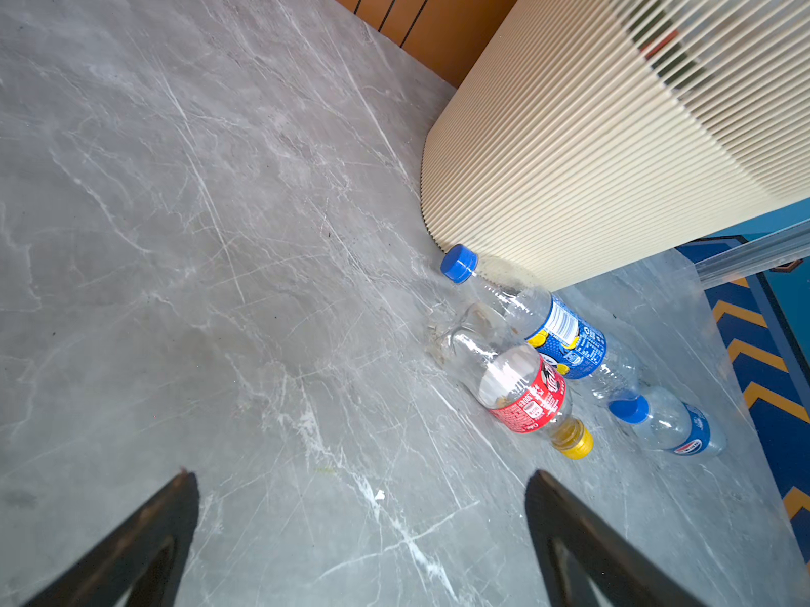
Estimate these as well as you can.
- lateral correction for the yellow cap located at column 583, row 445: right
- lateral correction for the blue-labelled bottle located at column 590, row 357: right
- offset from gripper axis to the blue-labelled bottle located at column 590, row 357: right 8.4 inches; down 4.0 inches
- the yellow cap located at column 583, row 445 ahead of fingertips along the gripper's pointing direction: 5.5 inches
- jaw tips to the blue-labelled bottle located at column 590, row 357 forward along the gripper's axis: 7.7 inches
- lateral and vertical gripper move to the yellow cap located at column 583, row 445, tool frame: right 7.4 inches; down 5.7 inches
